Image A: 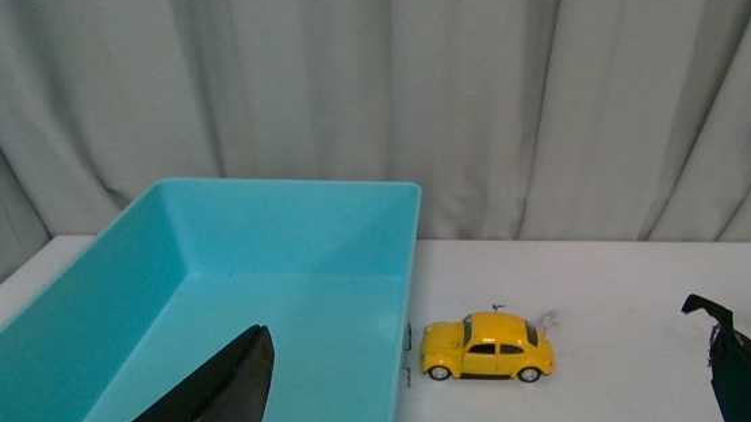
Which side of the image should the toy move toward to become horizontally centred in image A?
Left
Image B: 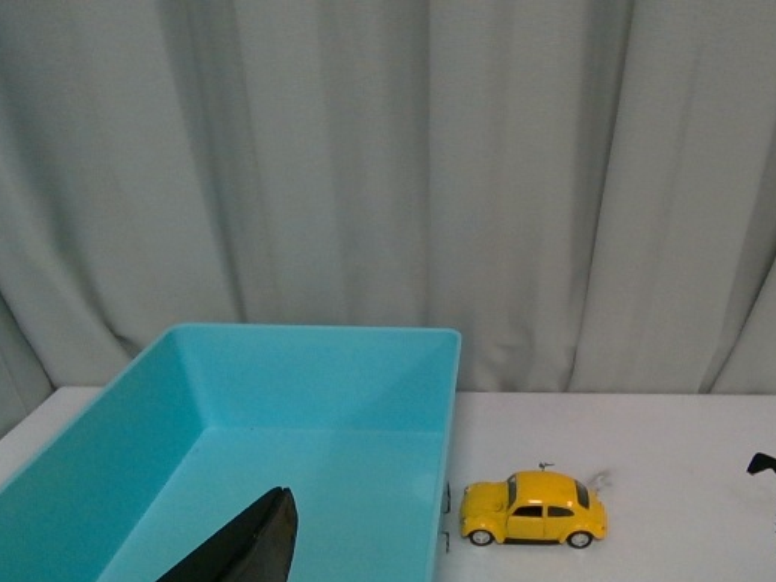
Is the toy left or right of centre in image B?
Right
